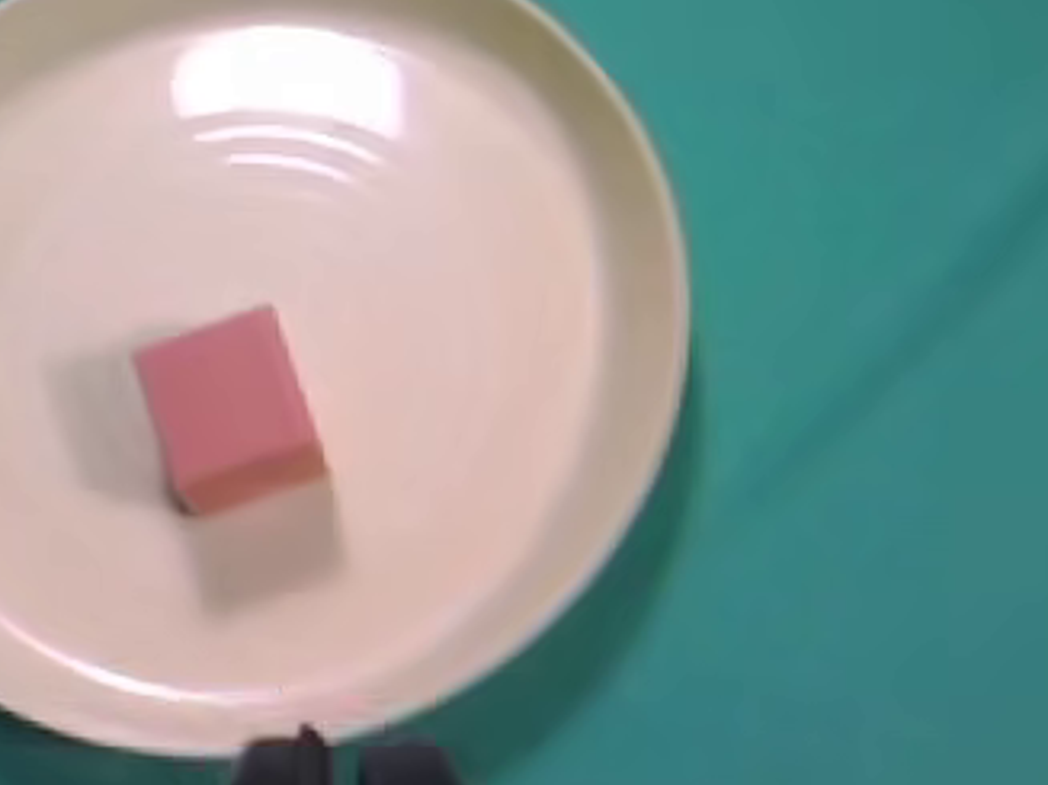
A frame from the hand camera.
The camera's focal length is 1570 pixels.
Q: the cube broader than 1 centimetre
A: Yes
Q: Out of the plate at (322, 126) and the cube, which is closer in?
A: The cube
